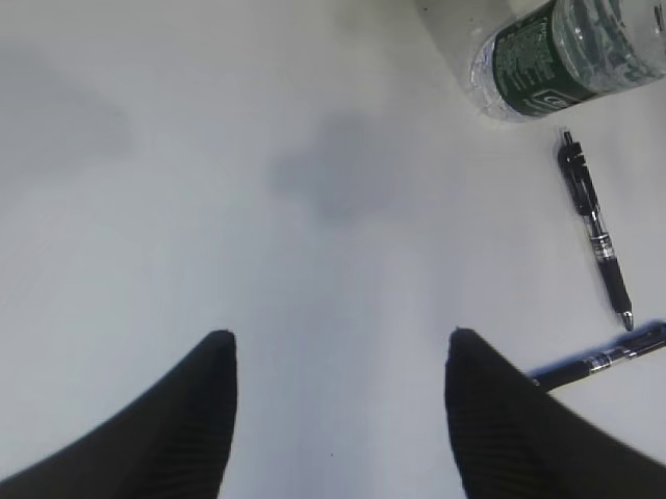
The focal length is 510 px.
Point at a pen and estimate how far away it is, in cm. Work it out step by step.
Position in the image: (569, 158)
Edge pixels: (564, 137), (626, 329)
Apparent size = sqrt((626 - 564)^2 + (329 - 137)^2) = 202 px
Actual size: about 14.4 cm
Depth = focal length * actual size / apparent size = 510 * 14.4 / 202 = 36.4 cm
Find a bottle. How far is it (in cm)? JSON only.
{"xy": [574, 52], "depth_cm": 25.0}
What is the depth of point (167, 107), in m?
0.278
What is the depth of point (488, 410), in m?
0.092
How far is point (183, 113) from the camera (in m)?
0.281
